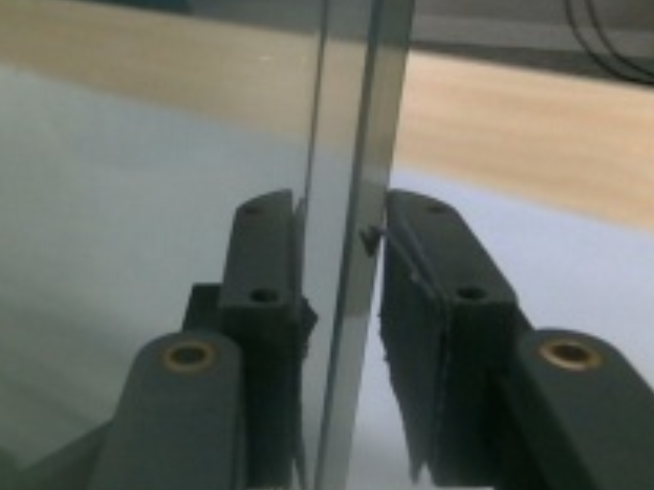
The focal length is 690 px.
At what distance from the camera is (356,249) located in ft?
0.374

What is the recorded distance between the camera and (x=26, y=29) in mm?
146

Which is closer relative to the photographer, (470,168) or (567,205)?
(567,205)

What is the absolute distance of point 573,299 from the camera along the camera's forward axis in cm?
21.2

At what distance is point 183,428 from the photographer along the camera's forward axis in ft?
0.186

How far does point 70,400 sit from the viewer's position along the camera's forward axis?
16.5cm

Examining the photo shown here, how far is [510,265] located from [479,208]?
0.088 ft

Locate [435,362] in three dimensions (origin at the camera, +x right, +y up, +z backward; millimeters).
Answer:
(12, -13, -76)

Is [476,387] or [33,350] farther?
[33,350]

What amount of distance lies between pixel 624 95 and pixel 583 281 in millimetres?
130

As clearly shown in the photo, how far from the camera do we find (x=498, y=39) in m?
1.478

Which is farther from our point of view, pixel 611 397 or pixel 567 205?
pixel 567 205

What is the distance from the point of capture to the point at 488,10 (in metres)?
1.455

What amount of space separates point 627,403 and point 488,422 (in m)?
0.016

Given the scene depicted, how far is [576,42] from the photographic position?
1.428 m

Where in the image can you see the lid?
(73, 95)

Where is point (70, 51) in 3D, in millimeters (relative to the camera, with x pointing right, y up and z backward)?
(-55, 41, -141)
